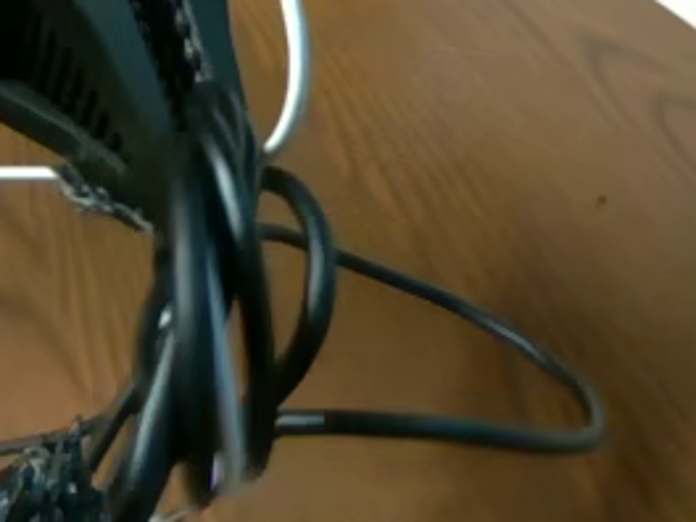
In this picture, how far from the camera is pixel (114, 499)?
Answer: ~0.110 m
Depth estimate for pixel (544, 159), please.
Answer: ~0.559 m
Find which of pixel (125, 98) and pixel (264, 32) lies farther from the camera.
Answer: pixel (264, 32)
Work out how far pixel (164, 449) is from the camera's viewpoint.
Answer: ~0.118 m
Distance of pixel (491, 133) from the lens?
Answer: ~0.581 m
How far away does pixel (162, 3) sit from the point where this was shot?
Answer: ~0.178 m
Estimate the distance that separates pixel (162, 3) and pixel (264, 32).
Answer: ~0.506 m
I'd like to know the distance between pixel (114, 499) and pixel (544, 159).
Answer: ~0.486 m
